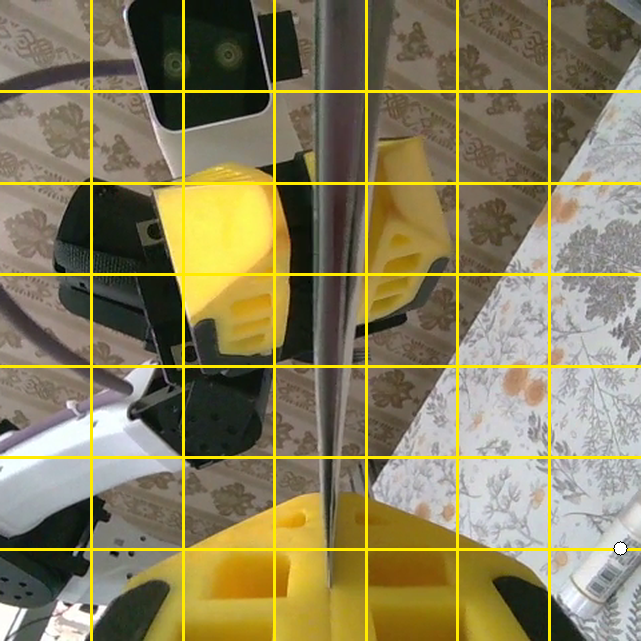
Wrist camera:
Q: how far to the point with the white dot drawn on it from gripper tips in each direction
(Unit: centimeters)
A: 19.6 to the right, 20.8 down, 17.4 forward
